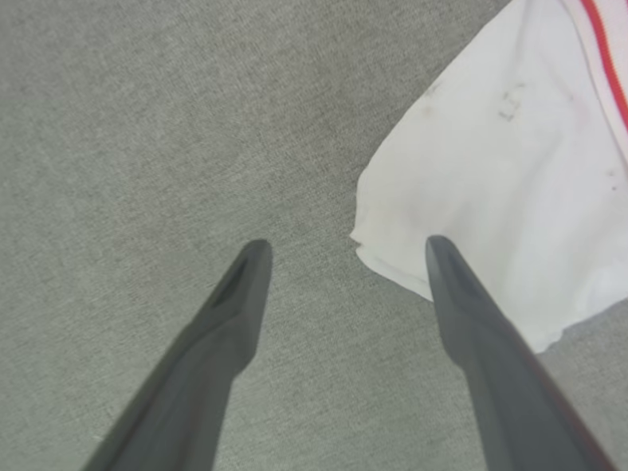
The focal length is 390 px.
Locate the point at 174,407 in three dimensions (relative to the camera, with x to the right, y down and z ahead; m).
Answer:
(-0.023, 0.028, 0.067)

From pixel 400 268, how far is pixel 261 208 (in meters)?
0.063

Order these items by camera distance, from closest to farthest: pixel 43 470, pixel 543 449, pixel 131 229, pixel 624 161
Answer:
pixel 543 449
pixel 624 161
pixel 131 229
pixel 43 470

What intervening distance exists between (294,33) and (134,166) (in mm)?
89

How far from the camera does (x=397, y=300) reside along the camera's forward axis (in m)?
0.165

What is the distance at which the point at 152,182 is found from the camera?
6.96 inches

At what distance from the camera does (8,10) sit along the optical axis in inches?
7.23

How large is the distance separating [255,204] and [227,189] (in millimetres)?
13

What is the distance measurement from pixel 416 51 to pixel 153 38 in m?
0.110

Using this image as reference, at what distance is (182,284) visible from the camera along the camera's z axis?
18.1cm

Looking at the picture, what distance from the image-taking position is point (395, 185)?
15.5cm

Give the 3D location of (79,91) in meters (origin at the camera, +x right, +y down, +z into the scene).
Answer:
(-0.102, -0.063, 0.179)

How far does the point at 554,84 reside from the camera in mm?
132

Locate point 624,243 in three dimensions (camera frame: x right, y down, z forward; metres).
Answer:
(0.111, 0.003, 0.125)

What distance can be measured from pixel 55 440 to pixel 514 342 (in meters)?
0.234

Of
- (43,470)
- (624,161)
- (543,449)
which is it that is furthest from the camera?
(43,470)

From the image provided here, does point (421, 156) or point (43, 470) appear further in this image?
point (43, 470)

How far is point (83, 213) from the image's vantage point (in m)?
0.186

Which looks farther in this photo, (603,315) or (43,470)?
(43,470)

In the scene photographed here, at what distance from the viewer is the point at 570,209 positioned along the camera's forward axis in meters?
0.131

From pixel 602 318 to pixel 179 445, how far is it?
168 millimetres

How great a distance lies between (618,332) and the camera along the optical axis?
0.152 metres

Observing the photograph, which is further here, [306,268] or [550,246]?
[306,268]
